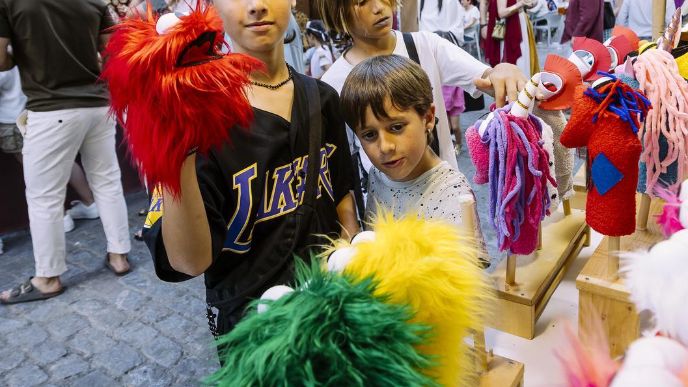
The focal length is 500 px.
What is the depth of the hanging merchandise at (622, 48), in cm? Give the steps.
Endpoints: (611, 66), (639, 40)
Real size ≈ 14.1 cm
Size in pixels = sqrt((639 - 611)^2 + (66 - 40)^2) = 38 px
Distance from the camera = focal length * real size / size in pixels = 500 * 14.1 / 38 = 185.5 cm
